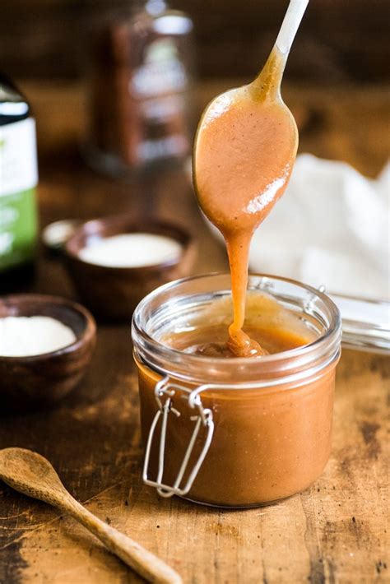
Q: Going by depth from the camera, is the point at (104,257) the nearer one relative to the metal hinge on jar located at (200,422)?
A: nope
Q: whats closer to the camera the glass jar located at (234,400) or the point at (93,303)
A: the glass jar located at (234,400)
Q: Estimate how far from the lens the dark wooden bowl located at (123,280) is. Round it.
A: 80 cm
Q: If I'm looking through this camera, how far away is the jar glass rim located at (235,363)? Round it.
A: 60 cm
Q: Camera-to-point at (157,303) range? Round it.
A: 66 cm
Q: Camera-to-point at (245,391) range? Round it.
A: 60 cm
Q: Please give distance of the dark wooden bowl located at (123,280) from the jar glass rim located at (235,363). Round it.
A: 21 cm
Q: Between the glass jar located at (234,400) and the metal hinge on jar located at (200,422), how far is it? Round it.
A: 2 cm
